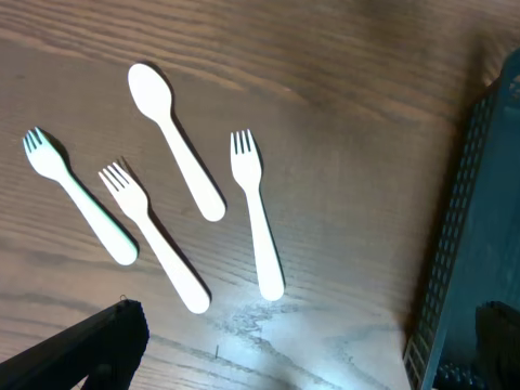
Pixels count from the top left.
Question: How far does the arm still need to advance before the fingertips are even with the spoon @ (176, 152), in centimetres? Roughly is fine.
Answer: Approx. 24 centimetres.

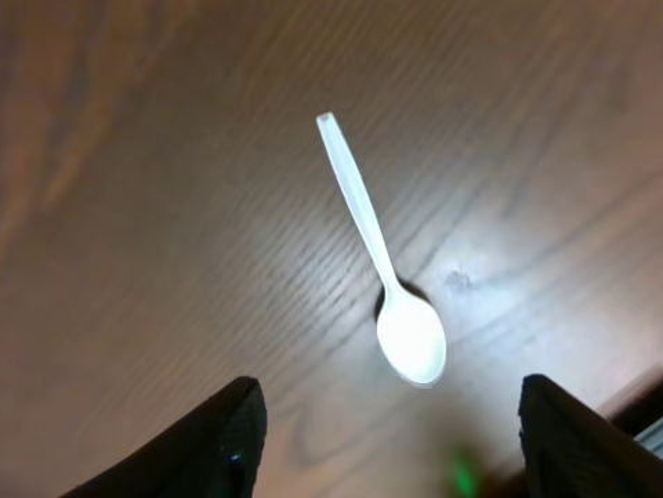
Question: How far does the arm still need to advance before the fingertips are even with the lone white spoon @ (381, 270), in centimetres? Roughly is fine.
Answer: Approx. 15 centimetres.

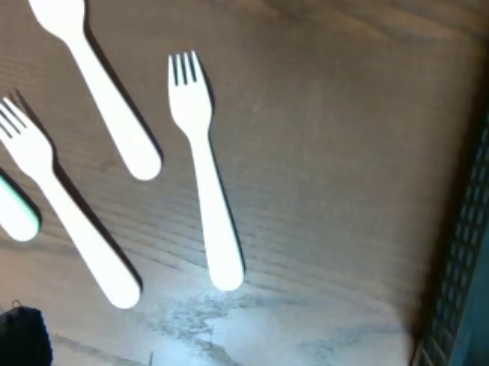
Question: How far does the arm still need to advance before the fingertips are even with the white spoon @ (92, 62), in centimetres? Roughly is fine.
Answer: Approx. 25 centimetres.

